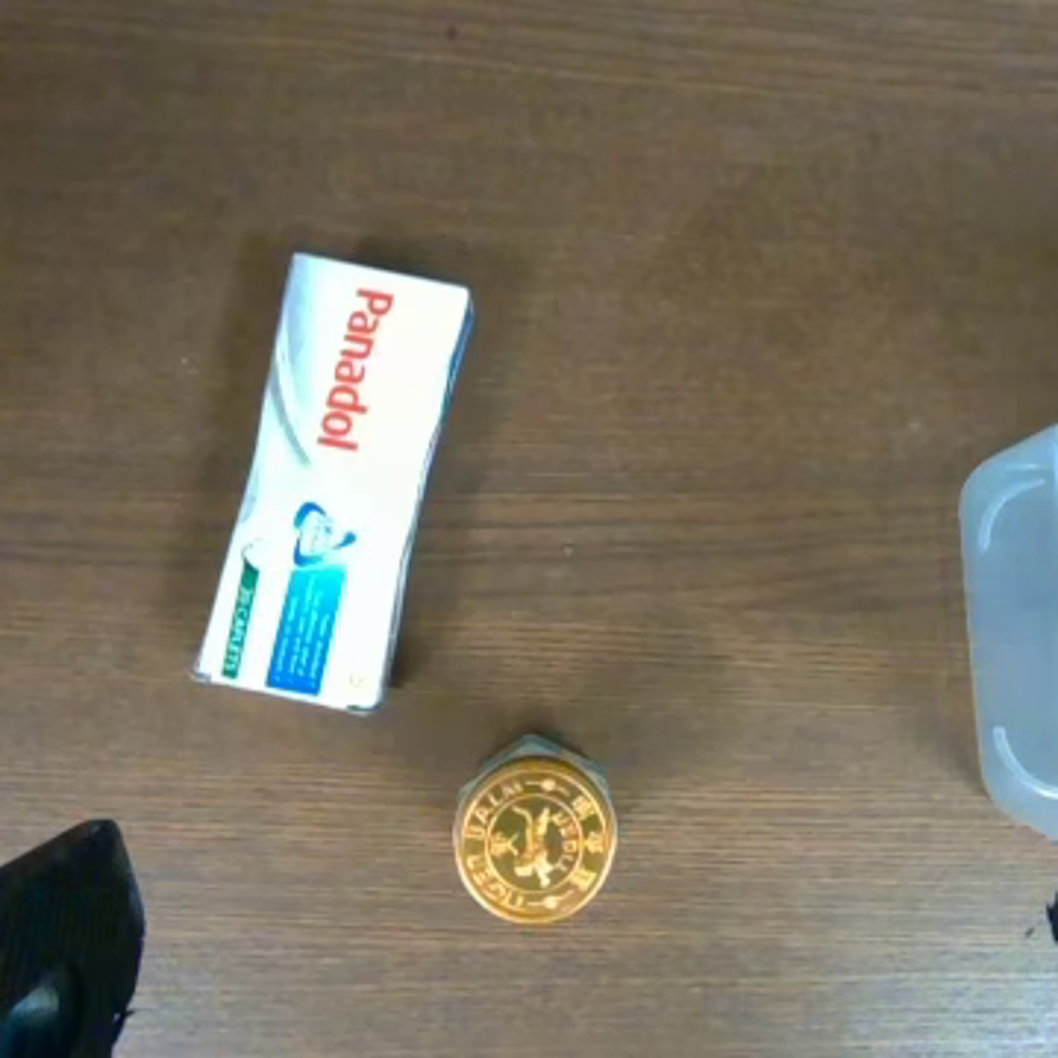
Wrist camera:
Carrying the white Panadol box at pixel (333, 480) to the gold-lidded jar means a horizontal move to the right in the frame.
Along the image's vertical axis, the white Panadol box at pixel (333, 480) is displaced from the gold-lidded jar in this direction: up.
